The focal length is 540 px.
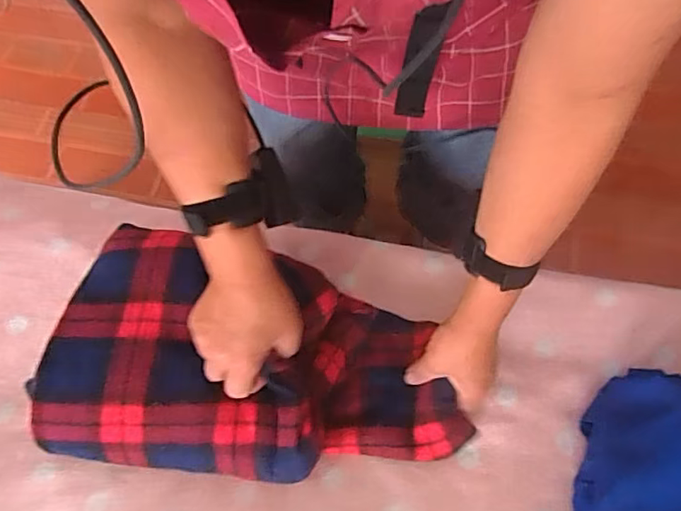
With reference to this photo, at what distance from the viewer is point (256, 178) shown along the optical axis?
0.459 m

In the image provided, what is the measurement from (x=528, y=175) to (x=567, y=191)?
0.029 m

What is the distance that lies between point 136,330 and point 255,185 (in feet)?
0.620

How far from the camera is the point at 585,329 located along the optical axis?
586 millimetres

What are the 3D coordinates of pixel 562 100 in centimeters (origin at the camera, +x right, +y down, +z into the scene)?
(14.0, -9.8, 33.4)

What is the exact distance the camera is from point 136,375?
509 mm

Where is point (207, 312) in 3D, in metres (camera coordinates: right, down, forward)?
(-0.113, 0.048, 0.470)

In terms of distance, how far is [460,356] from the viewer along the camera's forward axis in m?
0.482

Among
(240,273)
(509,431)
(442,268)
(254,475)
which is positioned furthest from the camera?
(442,268)

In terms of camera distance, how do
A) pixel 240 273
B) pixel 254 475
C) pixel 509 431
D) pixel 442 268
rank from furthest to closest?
pixel 442 268
pixel 509 431
pixel 254 475
pixel 240 273

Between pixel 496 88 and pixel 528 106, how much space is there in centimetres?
24.8

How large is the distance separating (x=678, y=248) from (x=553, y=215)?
3.098 feet

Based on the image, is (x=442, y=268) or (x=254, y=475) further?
(x=442, y=268)

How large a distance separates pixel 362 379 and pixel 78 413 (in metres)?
0.266

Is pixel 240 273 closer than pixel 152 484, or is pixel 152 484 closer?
pixel 240 273

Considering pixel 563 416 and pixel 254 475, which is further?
pixel 563 416

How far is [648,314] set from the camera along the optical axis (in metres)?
0.581

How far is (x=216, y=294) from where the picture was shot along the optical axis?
463 millimetres

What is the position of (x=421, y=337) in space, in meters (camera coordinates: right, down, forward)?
(0.087, 0.087, 0.571)

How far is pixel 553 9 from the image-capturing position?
0.291m

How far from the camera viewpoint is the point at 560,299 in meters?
0.601

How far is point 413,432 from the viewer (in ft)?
1.736

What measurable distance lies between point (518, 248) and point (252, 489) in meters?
0.341
